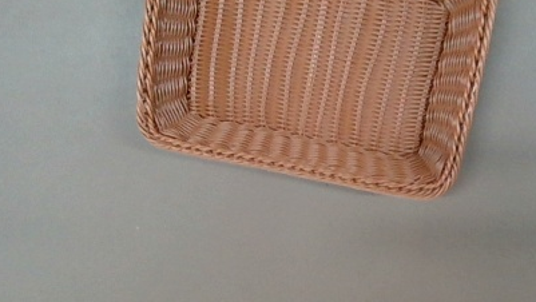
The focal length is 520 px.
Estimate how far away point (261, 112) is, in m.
0.594
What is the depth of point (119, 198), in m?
0.623
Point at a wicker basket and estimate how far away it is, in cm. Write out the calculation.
Pixel: (312, 51)
Edge pixels: (146, 16), (478, 86)
Size in the image = √((478 - 146)² + (86 - 16)²) = 339 px
True size ≈ 34.4 cm
Depth = focal length × true size / size in the image = 520 × 34.4 / 339 = 52.8 cm
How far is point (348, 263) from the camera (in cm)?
63.6
